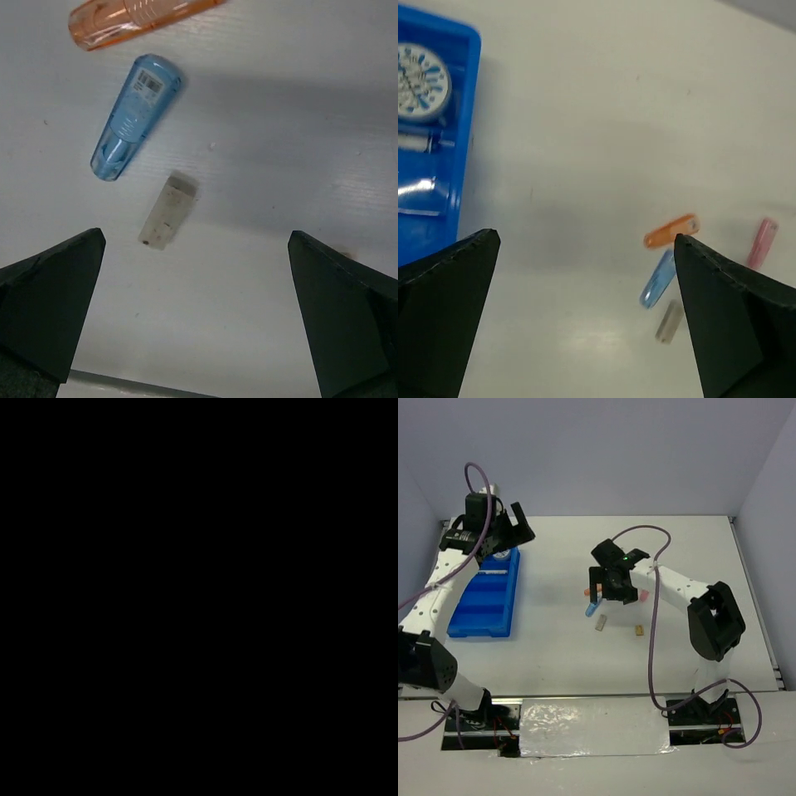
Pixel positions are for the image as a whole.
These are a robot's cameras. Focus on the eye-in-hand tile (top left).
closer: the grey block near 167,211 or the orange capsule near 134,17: The orange capsule.
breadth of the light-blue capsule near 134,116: 0.026 m.
